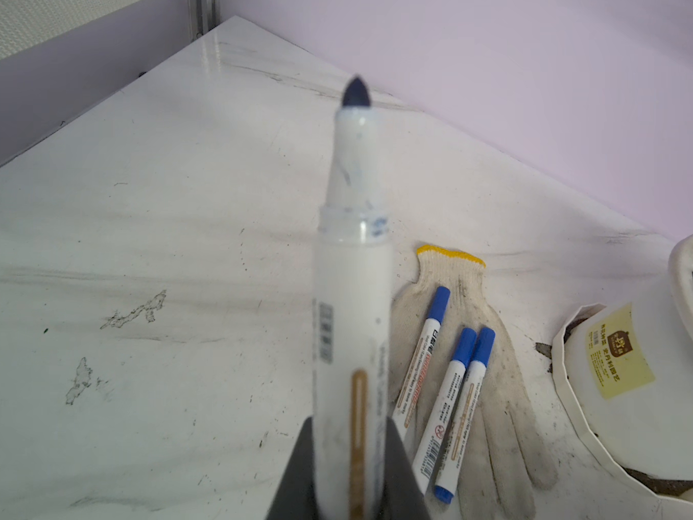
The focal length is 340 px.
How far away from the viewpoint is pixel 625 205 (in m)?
0.482

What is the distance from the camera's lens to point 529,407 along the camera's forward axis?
1.002 ft

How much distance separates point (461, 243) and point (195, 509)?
1.057 ft

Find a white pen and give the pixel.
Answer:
[350,286]

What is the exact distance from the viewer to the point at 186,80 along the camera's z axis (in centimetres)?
40.8

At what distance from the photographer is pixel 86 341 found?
0.252 meters

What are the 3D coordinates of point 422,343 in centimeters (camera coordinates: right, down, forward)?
(6.6, 6.7, 30.2)

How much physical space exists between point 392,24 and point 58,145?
0.395 meters

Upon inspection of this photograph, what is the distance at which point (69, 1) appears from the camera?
7.62 inches

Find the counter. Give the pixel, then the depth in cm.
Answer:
(82,259), 27.9 cm

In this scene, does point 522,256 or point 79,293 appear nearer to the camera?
point 79,293

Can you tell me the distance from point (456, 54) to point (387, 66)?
0.093 meters

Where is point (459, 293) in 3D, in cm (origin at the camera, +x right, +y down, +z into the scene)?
(11.2, 3.1, 34.2)

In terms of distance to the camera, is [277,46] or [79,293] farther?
[277,46]

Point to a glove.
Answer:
(501, 419)

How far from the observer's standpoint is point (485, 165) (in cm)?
47.0

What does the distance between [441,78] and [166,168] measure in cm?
36.0

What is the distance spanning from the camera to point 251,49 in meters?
0.469

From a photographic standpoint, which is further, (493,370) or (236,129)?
(236,129)

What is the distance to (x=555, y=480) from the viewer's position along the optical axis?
281mm
